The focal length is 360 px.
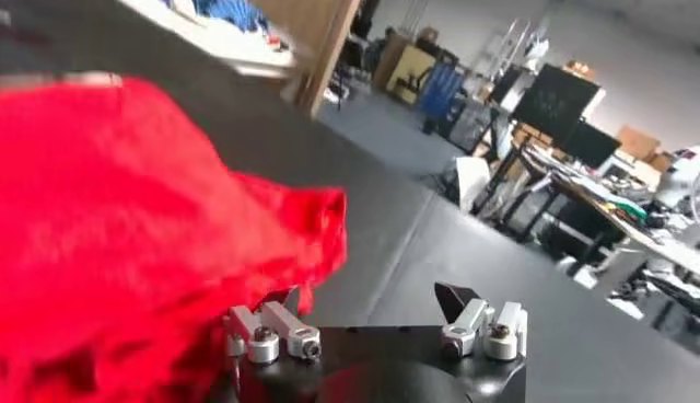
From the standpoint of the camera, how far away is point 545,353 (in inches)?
12.88

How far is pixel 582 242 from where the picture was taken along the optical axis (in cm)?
336.1

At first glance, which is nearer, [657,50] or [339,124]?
[339,124]

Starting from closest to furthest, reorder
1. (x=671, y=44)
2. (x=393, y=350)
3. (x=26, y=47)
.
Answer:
1. (x=393, y=350)
2. (x=26, y=47)
3. (x=671, y=44)

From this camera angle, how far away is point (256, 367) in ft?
0.470

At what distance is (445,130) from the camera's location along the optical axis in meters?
6.052

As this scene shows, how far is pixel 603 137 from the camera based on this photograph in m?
3.305

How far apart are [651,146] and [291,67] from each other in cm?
653.3

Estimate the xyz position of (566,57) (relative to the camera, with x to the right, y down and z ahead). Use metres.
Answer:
(3.678, -2.575, 6.146)

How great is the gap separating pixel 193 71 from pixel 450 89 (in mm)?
6961

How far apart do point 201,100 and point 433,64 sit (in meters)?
7.089

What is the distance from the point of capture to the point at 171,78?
0.471 m

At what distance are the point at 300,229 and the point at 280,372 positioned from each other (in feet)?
0.417

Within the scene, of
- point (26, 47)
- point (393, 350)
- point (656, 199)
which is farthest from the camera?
point (656, 199)

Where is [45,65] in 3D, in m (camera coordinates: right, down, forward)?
(-0.297, -0.137, 0.345)

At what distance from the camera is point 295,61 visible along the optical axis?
1083mm

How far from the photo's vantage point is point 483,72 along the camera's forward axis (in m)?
6.729

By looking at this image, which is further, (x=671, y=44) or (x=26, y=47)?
(x=671, y=44)

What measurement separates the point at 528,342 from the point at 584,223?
12.078 ft

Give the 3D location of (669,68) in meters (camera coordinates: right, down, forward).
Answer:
(4.944, -2.158, 5.561)

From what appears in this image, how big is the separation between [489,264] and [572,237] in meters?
3.532

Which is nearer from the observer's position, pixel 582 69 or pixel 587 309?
pixel 587 309

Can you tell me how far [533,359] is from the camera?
0.309 m
